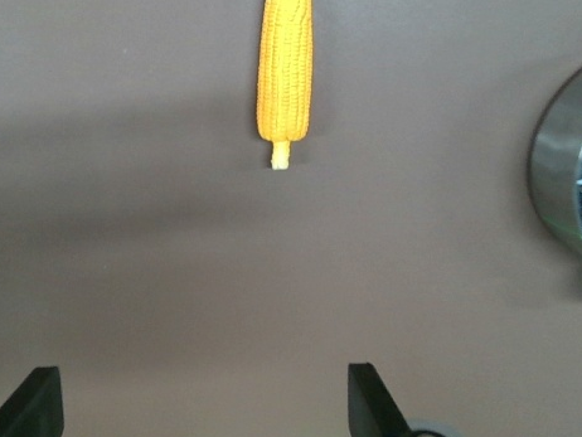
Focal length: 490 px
1. In the gripper's frame, what is the left/right and up/down move toward the corn in inches?
2.3 inches to the right, 6.6 inches up
2. How far in the gripper's pointing direction does the corn lie beyond the fingertips in inches?
11.9 inches
